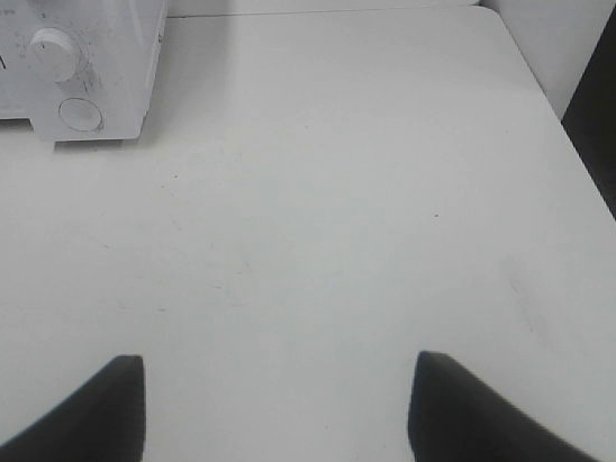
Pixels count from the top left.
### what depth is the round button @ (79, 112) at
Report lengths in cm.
49.0 cm

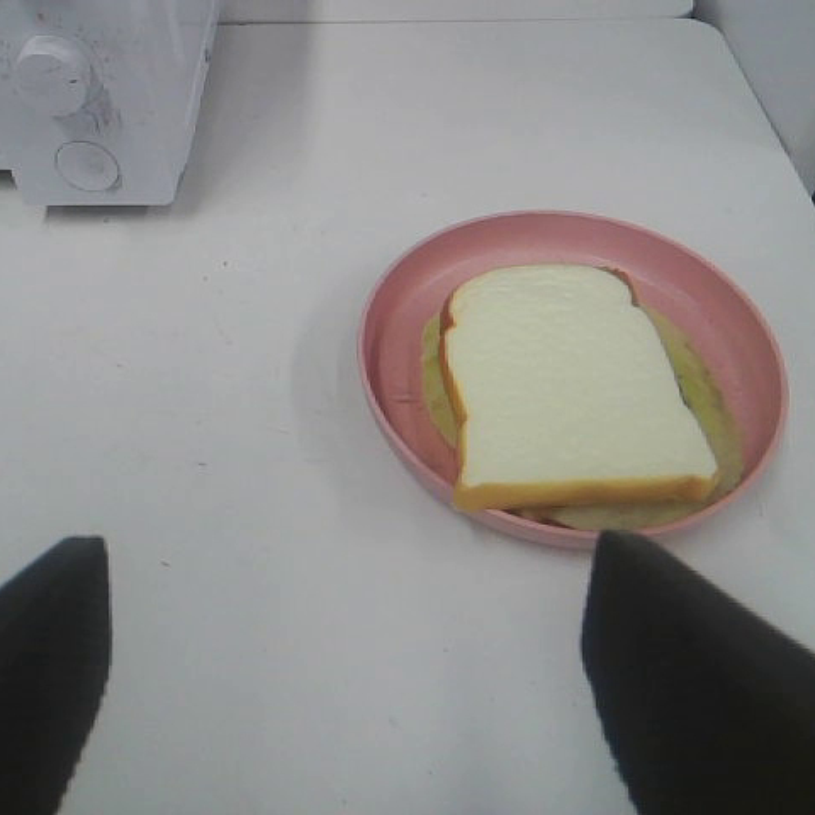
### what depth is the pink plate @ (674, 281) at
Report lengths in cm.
46.5 cm

